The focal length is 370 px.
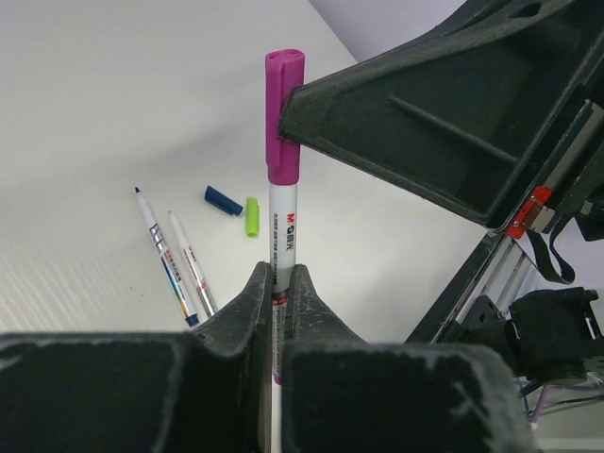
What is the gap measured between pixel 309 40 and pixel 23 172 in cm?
48.6

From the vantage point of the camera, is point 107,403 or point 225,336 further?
point 225,336

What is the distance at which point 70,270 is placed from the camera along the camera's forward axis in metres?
0.276

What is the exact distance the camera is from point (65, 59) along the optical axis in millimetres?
358

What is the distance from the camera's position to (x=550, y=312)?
36.0cm

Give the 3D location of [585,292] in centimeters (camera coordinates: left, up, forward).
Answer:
(-27.7, -6.1, 35.6)

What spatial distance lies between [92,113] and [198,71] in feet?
0.490

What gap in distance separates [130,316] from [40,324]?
5.8 centimetres

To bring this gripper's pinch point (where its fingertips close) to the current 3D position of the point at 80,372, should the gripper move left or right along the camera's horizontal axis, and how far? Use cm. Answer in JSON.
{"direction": "left", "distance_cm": 2.1}

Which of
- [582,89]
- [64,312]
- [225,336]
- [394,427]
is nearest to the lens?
[394,427]

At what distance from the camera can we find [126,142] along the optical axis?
351mm

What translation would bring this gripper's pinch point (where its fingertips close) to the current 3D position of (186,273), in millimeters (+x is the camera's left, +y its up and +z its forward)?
(101, -20, 173)

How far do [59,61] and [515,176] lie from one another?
408 millimetres

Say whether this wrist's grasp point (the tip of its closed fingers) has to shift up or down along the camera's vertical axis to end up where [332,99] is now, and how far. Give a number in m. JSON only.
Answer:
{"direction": "up", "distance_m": 0.059}

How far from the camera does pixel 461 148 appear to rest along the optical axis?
0.131m

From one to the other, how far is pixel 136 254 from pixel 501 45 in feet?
0.946

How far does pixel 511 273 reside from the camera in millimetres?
612

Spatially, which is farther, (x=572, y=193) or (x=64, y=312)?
(x=64, y=312)

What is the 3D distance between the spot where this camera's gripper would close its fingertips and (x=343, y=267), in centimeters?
27.7

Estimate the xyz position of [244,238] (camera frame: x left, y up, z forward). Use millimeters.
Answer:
(56, -9, 371)

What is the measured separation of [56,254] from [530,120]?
309 millimetres

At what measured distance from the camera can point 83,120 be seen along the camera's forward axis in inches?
13.32

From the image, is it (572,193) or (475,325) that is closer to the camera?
(572,193)

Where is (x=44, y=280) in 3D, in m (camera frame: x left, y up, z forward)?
(0.186, -0.038, 0.265)

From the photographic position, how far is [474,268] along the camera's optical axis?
563 millimetres

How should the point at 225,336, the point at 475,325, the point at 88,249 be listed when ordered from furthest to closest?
the point at 475,325 → the point at 88,249 → the point at 225,336

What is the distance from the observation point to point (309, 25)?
2.103 ft
